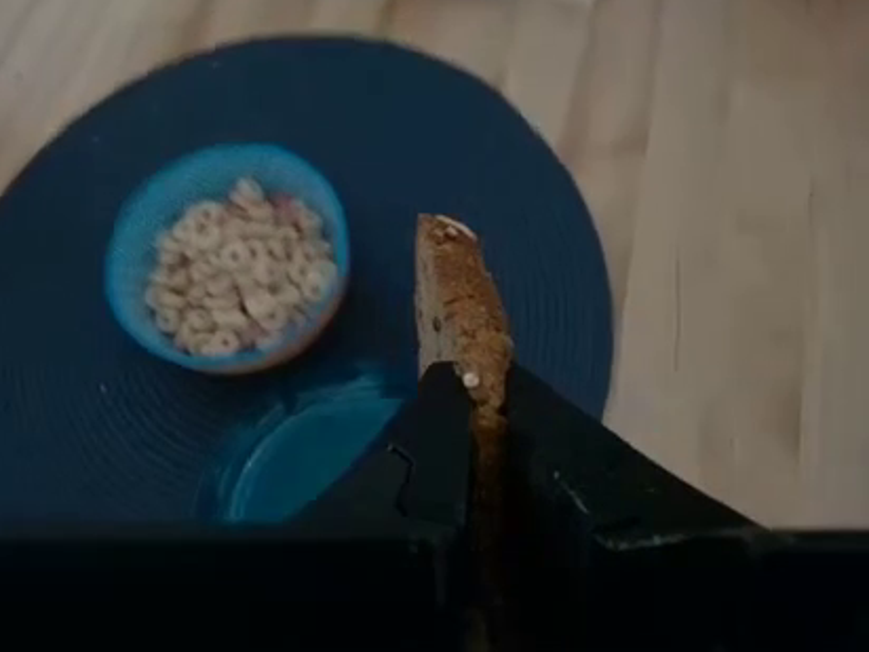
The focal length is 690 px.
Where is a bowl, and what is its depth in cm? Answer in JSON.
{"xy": [199, 178], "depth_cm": 36.6}
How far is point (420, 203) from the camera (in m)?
0.402
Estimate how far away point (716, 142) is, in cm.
40.8
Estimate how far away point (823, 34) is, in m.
0.435
